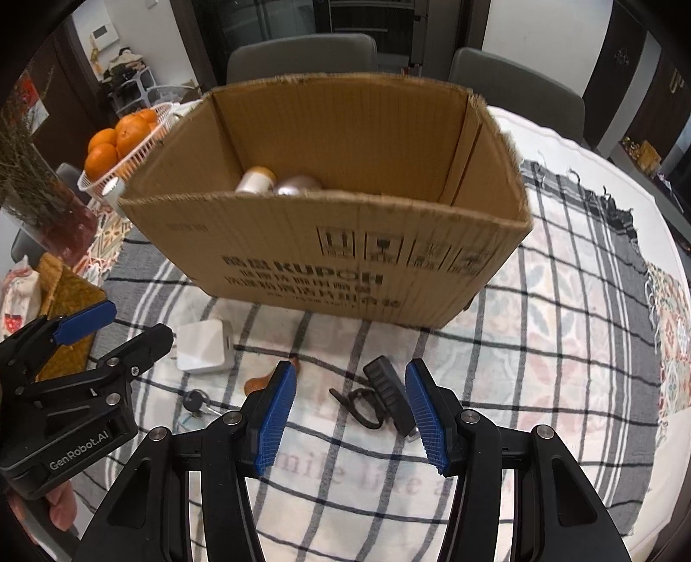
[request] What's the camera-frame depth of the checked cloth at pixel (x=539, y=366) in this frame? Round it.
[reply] 21 cm
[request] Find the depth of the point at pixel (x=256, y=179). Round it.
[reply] 25 cm
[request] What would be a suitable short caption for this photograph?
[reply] Robotic grippers before a cardboard box on a table
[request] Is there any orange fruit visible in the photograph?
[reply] Yes, in a white basket.
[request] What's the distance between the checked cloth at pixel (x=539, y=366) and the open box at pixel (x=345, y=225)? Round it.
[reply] 24 cm
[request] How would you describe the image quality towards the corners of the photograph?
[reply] The corners are darkened, and the view shows wide-angle distortion.
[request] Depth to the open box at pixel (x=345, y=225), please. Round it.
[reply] 11 cm
